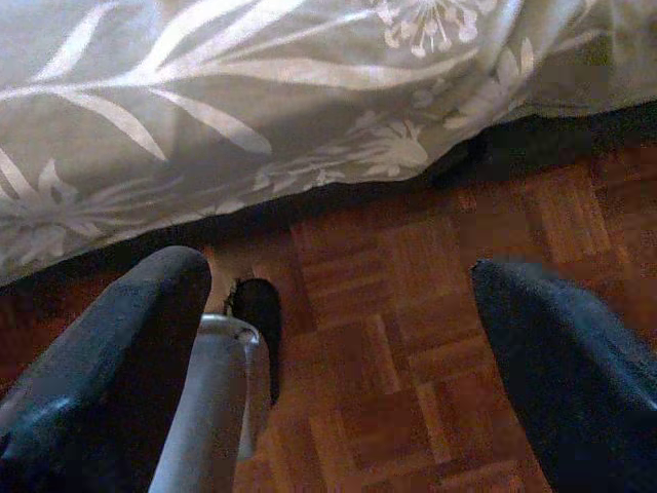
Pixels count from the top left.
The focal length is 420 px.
Estimate how far point column 408, row 403 lies from point column 32, row 266 in the physical scene.
(A) 97.3 cm (B) 57.6 cm
(B) 57.6 cm
closer to camera: point column 32, row 266 or point column 408, row 403?
(A) point column 408, row 403 (B) point column 32, row 266
(B) point column 32, row 266
Let me know the depth of point column 190, row 142.
(A) 86.4 cm (B) 14.7 cm (C) 47.9 cm (D) 26.5 cm
(D) 26.5 cm
What's the depth to point column 163, row 410?
(A) 13.7 cm (B) 7.6 cm (C) 4.2 cm
(B) 7.6 cm
What is the depth value of point column 579, row 395?
(A) 6.5 cm (B) 4.3 cm
(A) 6.5 cm
How much distance lies between point column 346, row 245 and point column 163, row 410, point to point?
(A) 199.7 cm (B) 134.6 cm (C) 90.7 cm (D) 61.1 cm
(D) 61.1 cm
Is it more than 200 cm from the camera to point column 346, row 245?
(A) Yes (B) No
(B) No
